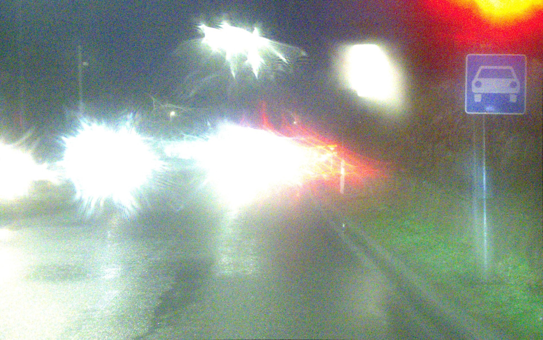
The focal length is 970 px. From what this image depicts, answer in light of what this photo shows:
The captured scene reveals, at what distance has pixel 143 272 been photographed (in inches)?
466

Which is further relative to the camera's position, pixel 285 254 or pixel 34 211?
pixel 34 211

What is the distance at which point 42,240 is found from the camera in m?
16.1

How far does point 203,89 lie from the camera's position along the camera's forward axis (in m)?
70.3

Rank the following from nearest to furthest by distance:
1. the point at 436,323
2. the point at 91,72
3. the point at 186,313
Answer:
the point at 186,313, the point at 436,323, the point at 91,72

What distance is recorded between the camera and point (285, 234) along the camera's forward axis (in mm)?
17358

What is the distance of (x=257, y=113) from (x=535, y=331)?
63.7 m

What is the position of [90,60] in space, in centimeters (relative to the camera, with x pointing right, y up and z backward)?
(-623, 367, -3381)

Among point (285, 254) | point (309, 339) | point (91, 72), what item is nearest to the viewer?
point (309, 339)

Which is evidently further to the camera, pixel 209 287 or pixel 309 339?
pixel 209 287

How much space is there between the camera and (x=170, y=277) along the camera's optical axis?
11.4 m

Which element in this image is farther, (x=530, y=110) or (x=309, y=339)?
(x=530, y=110)

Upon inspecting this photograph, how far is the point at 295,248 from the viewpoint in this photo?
49.3 ft

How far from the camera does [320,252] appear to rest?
14.7 m

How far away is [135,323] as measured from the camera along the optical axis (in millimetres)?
8334

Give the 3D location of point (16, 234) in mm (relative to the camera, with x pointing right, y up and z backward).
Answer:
(-4455, -1176, -17026)

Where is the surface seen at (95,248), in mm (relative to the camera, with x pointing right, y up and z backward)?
(-2663, -1238, -14830)

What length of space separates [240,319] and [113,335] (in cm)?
123

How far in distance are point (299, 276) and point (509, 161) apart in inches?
114

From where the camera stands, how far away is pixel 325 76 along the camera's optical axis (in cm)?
2431

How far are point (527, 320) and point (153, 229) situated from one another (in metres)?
11.7

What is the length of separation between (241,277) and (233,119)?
195 ft

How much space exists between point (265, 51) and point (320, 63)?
4608cm
